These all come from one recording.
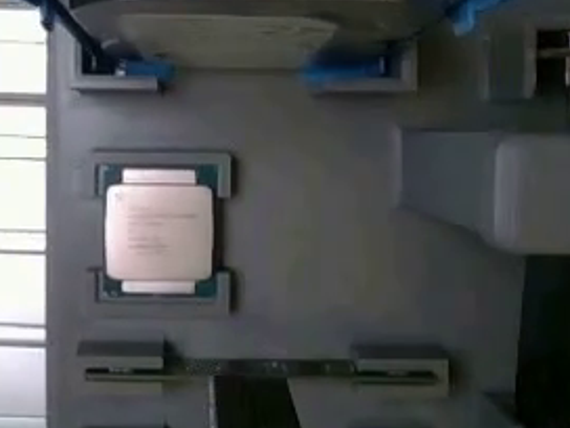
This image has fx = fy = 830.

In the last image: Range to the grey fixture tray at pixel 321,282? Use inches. 13.5 inches
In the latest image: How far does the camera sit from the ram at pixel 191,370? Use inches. 13.3 inches
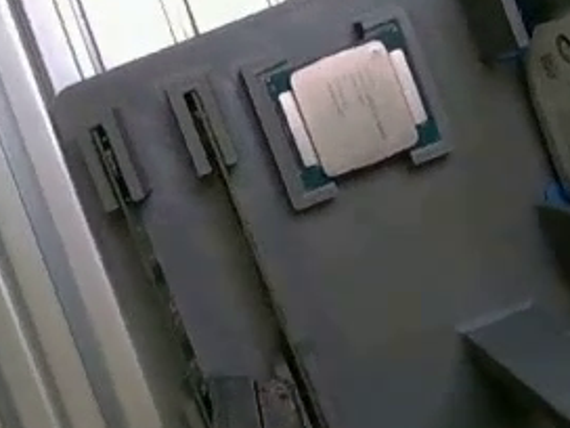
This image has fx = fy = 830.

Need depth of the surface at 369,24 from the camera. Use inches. 12.1 inches
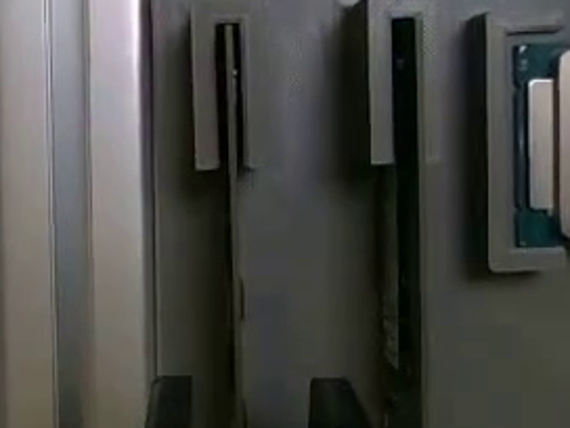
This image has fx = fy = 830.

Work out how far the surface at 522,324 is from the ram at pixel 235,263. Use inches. 2.8 inches
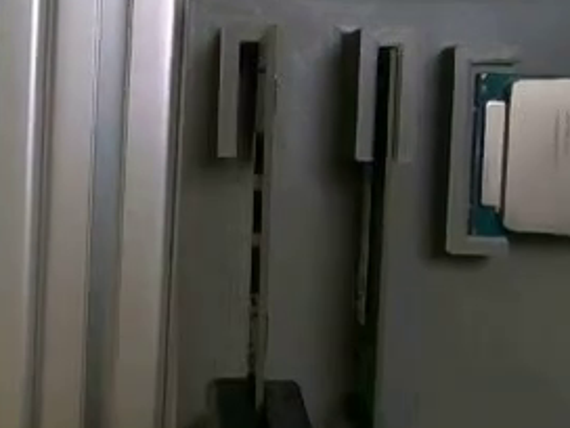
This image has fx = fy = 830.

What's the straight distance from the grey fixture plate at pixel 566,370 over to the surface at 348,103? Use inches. 4.0 inches
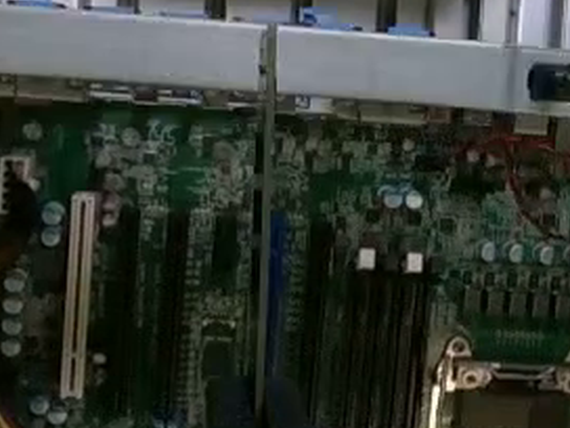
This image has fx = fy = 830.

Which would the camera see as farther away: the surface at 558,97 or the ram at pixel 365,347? the ram at pixel 365,347
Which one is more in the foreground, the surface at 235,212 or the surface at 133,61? the surface at 133,61
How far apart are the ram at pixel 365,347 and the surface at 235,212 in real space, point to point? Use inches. 3.3 inches
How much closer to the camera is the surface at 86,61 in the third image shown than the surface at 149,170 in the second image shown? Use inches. 4.8 inches
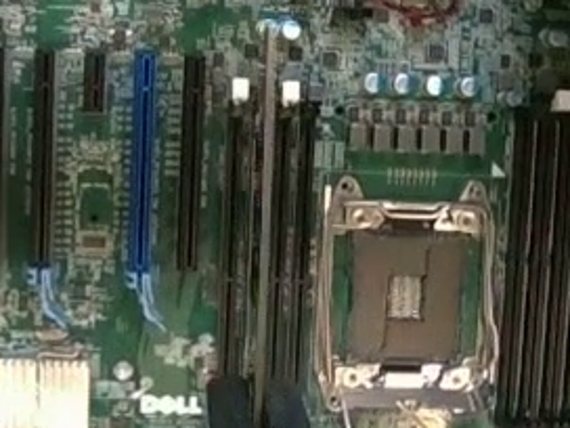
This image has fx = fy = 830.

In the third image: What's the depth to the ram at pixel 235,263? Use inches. 7.3 inches
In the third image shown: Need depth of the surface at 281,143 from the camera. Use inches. 7.6 inches
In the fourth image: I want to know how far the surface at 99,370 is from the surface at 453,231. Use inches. 4.4 inches
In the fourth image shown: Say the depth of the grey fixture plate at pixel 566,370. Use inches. 10.0 inches
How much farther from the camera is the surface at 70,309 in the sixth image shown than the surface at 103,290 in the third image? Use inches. 5.9 inches
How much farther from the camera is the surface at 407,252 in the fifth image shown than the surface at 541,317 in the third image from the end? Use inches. 4.6 inches
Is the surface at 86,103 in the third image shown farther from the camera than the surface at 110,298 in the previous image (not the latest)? no
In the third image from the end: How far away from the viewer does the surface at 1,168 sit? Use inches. 9.3 inches
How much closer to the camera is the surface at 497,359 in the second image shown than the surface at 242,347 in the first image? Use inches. 1.8 inches
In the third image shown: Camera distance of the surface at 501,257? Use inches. 7.5 inches
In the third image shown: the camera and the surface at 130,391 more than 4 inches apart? yes
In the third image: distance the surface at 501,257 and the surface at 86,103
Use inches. 4.0 inches
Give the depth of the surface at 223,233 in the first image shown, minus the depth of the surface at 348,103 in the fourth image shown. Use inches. 3.9 inches
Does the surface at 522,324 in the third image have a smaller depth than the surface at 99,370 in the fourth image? yes
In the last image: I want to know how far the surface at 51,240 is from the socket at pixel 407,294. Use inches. 6.2 inches
